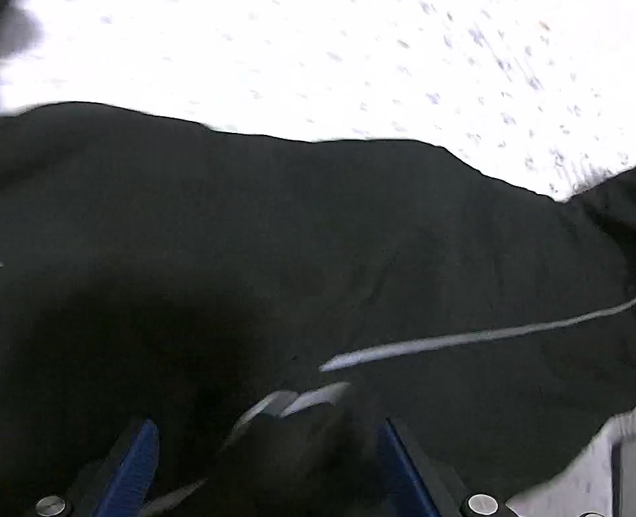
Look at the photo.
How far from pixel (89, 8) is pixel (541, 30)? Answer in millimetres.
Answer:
Around 513 mm.
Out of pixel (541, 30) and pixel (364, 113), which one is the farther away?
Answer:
Pixel (541, 30).
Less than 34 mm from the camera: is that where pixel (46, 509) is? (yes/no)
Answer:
No.
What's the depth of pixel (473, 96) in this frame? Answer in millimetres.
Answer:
Around 386 mm.
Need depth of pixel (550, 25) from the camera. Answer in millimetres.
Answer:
Around 429 mm.
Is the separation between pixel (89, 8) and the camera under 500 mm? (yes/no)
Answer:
Yes.
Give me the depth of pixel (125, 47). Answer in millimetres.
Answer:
Around 243 mm.
